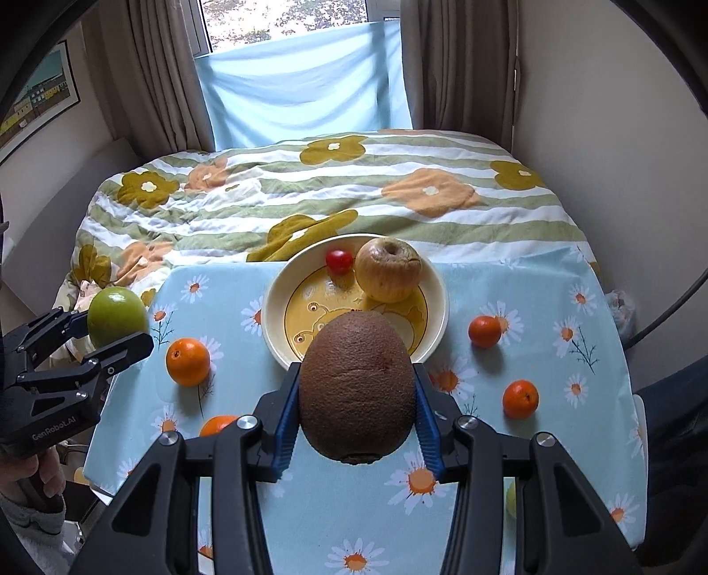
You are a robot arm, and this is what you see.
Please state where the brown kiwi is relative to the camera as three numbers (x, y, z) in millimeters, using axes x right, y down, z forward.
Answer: (1, 29, 91)
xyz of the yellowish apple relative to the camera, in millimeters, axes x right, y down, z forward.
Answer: (33, -26, 260)
